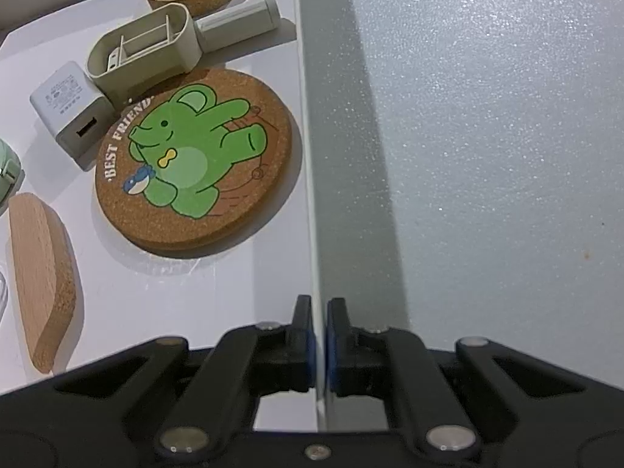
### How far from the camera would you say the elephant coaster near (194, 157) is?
It's roughly 19.6 centimetres from the lens.

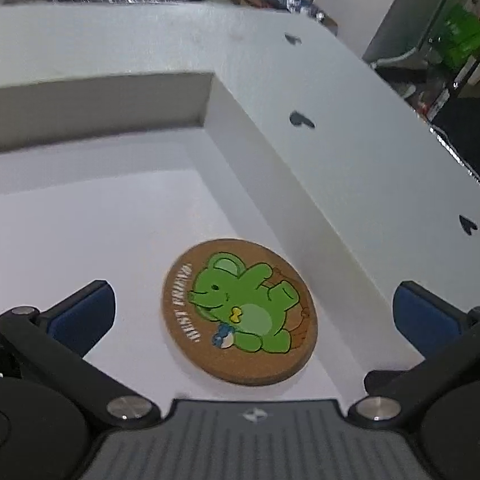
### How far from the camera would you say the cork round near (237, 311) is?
It's roughly 24.1 centimetres from the lens.

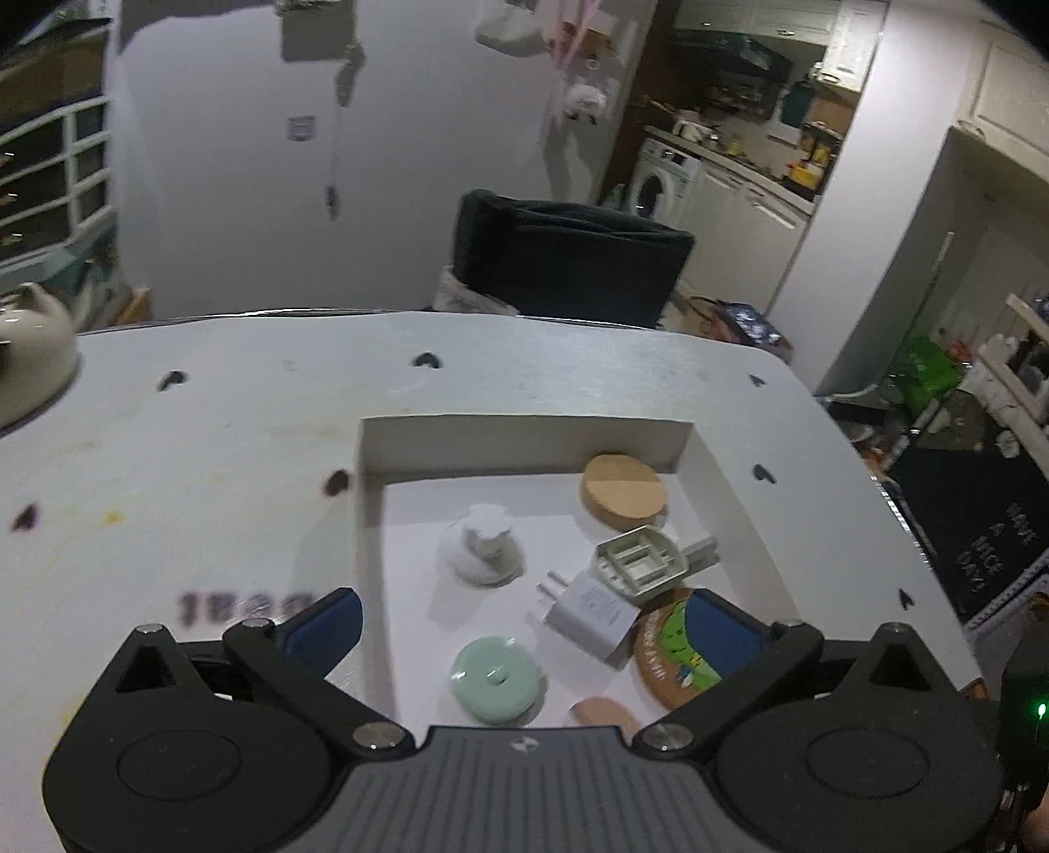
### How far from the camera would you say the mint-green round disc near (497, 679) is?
It's roughly 25.0 centimetres from the lens.

